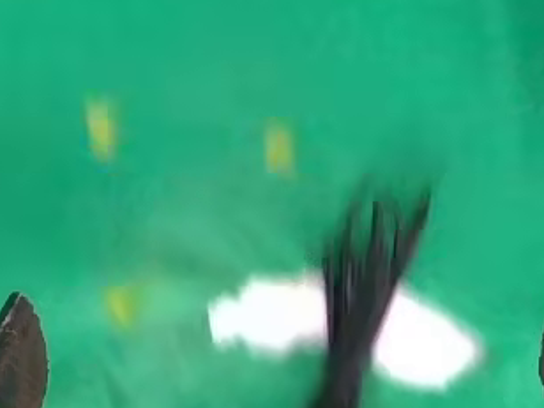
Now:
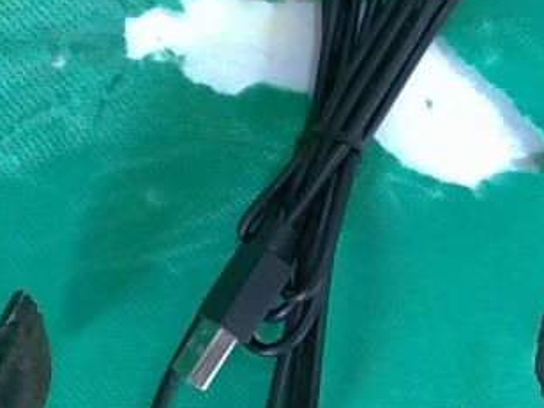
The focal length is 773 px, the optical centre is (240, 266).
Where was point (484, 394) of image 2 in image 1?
out of view
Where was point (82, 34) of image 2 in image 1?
[184, 333]
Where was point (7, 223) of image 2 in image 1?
out of view
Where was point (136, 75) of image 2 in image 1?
[219, 351]
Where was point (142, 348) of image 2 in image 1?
out of view
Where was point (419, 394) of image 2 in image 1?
out of view
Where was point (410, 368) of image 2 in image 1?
out of view
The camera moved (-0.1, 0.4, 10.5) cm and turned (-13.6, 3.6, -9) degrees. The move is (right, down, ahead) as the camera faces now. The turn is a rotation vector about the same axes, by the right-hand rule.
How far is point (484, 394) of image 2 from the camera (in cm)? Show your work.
Same point in image 1: out of view, so can't triangulate
Estimated depth: about 19.1 cm
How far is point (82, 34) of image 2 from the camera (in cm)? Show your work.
Same point in image 1: (184, 333)
Lens distortion: small
Corrected for the turn = (184, 333) rotated by (13.6, -3.6, 9) degrees = (139, 135)
Disparity in y = 135 - 34 = 101 px
Pixels from centre = 135 - 266 = -131 px
Depth = (focal length * move down - pixels from centre * move ahead) / disparity = (773 * 0.4 - (-131) * 10.5) / 101 = (309.2 - (-1375.5)) / 101 = 1684.7 / 101 = 16.7 cm
